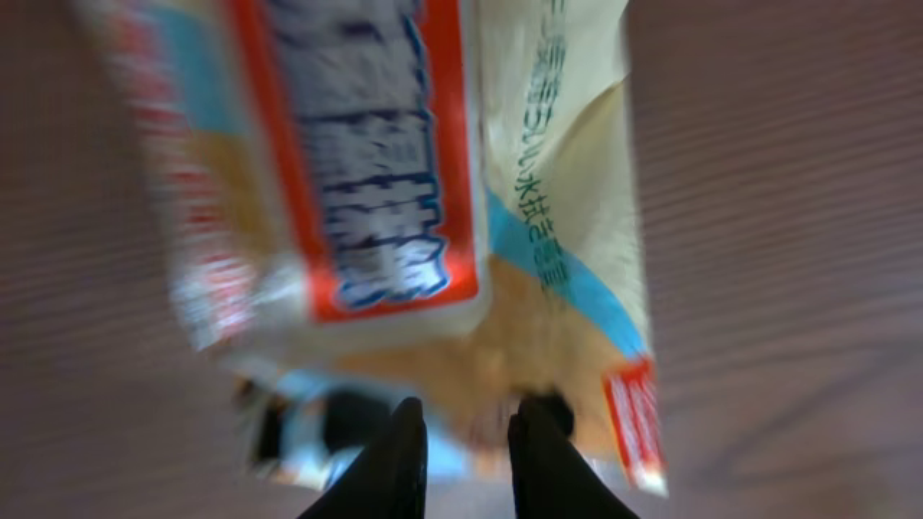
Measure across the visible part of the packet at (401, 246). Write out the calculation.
Real size ≈ 14.1 cm
Opposite edges: (170, 246), (639, 246)
Apparent size = 639 - 170 = 469 px
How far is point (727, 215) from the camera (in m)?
0.154
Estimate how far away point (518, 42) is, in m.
0.126
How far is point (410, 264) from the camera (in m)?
0.142
